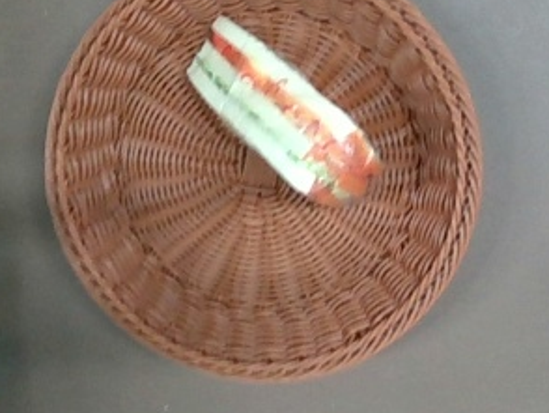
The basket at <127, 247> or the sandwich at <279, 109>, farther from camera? The basket.
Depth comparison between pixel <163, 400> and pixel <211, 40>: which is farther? Pixel <163, 400>.
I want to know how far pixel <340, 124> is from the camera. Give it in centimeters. ~40.6 centimeters.
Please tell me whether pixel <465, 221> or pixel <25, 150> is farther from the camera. Pixel <25, 150>.
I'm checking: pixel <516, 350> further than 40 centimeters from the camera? Yes.
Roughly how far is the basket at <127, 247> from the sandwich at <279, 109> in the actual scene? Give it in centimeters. ~17.8 centimeters.
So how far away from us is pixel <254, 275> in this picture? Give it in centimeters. ~54.0 centimeters.
